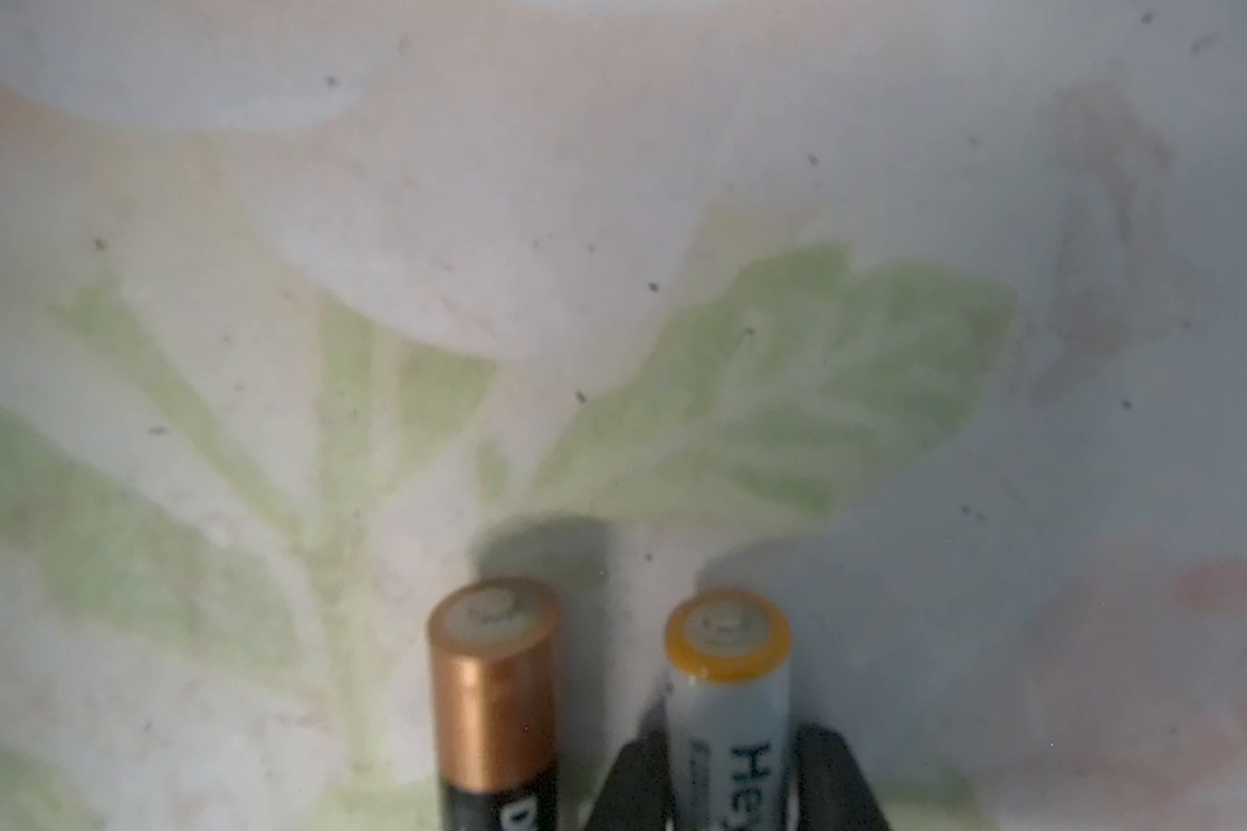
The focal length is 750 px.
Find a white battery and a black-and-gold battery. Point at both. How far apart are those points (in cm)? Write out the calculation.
White battery: pixel (731, 639), depth: about 8.1 cm
Black-and-gold battery: pixel (500, 621), depth: about 8.1 cm
Offset in the image plane: about 2.5 cm
Depth offset = 8.1 - 8.1 = 0.0 cm
Distance = sqrt(offset in the image plane^2 + depth offset^2) = sqrt(2.5^2 + 0.0^2) = 2.5 cm
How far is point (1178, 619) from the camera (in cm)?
9.2
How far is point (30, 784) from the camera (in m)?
0.09
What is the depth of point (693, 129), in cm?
7.7
